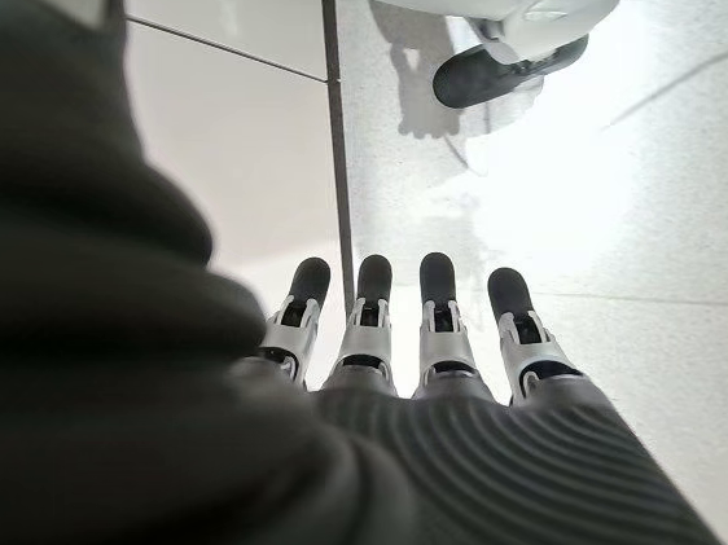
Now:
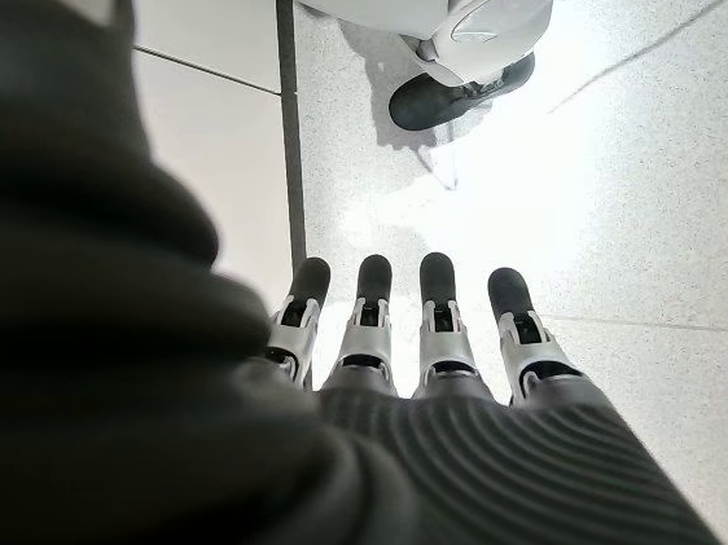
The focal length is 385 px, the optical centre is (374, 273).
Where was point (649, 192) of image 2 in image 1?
[712, 163]
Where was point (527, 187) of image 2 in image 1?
[578, 163]
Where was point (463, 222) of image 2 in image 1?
[509, 202]
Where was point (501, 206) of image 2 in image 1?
[551, 184]
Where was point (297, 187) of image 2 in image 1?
[342, 173]
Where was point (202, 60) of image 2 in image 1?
[256, 54]
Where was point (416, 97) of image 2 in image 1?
[460, 77]
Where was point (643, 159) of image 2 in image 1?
[705, 129]
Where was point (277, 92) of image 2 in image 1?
[324, 80]
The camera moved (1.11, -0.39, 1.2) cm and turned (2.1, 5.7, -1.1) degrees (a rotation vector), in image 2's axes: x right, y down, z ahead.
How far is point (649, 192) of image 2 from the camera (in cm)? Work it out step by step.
Same point in image 1: (712, 163)
Lens distortion: small
Corrected for the turn = (712, 163) rotated by (-2.1, -5.7, 1.1) degrees = (649, 191)
Disparity in y = 191 - 192 = -1 px, too small to triangulate
Estimated depth ≈ 50.1 cm
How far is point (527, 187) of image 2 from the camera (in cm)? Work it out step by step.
Same point in image 1: (578, 163)
Lens distortion: small
Corrected for the turn = (578, 163) rotated by (-2.1, -5.7, 1.1) degrees = (531, 186)
Disparity in x = 531 - 527 = 4 px, too small to triangulate
Estimated depth ≈ 53.9 cm
